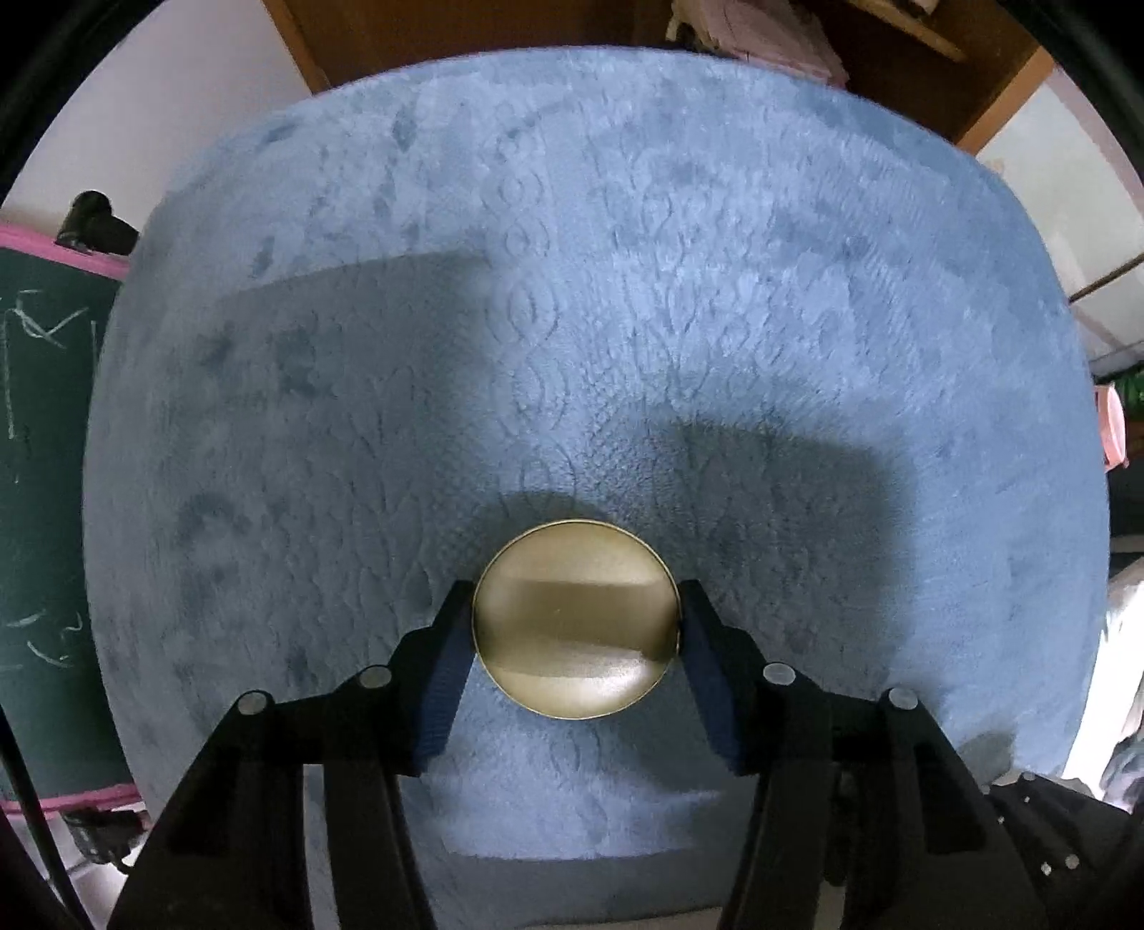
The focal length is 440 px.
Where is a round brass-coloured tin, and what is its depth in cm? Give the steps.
Location: (578, 605)
Edges: (473, 619), (678, 619)
Span in pixels = 678 - 473 = 205 px
Real span ≈ 5.1 cm
Depth = focal length · real span / span in pixels = 440 · 5.1 / 205 = 10.9 cm
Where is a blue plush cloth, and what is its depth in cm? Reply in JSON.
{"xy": [724, 311], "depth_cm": 12.3}
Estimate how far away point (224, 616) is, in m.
0.113
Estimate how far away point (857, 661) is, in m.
0.113
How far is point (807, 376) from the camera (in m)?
0.121
